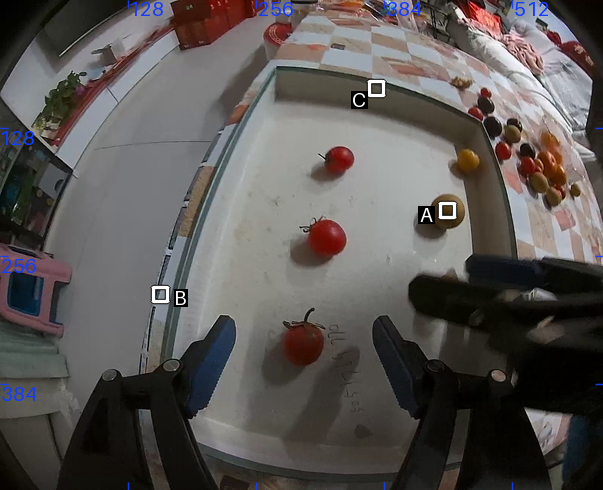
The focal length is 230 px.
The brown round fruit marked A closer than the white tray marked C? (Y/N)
Y.

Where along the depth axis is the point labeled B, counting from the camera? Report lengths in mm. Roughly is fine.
142 mm.

